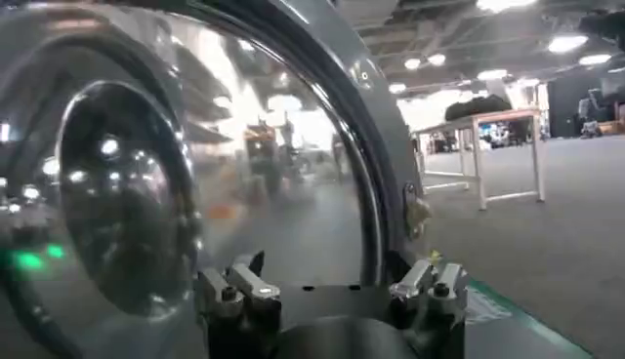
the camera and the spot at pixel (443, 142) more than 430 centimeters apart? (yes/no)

yes

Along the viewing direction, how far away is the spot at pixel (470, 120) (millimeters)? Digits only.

2562

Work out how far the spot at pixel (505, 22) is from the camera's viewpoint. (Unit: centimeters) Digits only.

720.6

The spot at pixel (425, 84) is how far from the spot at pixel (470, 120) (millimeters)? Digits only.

6178

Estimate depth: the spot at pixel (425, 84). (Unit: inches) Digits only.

322.0

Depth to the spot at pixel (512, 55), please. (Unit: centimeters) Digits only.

734.6

